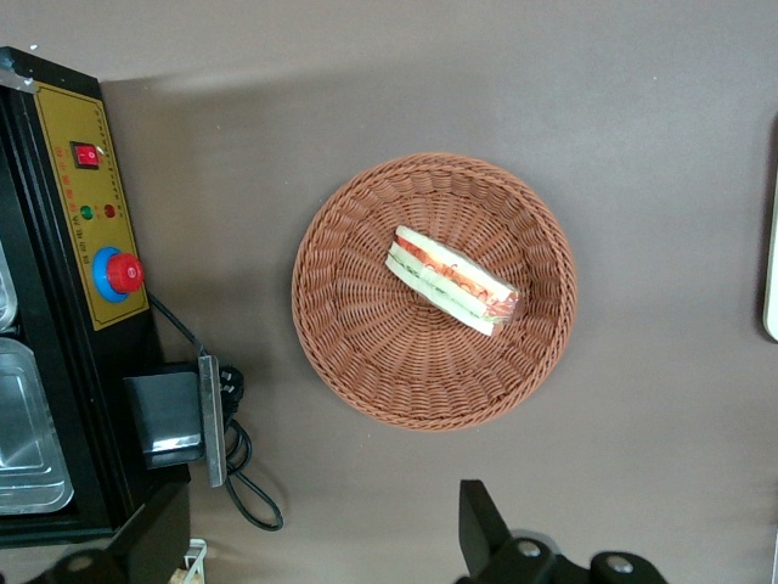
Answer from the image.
What's the distance to the sandwich from the camera position in cm?
43.8 cm.
Tell me the distance from the viewpoint to the basket. (Unit: cm)
I'd say 53.7 cm.
Would you say the basket is wider than 20 cm?
Yes.
